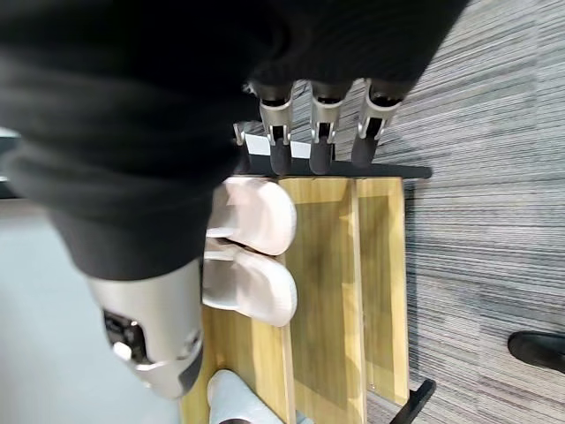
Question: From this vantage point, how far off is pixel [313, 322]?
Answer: Approx. 0.544 meters

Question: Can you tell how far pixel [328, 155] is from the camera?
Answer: Approx. 0.183 meters

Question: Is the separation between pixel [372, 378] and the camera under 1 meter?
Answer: Yes

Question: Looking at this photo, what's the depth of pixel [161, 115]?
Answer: Approx. 0.043 meters

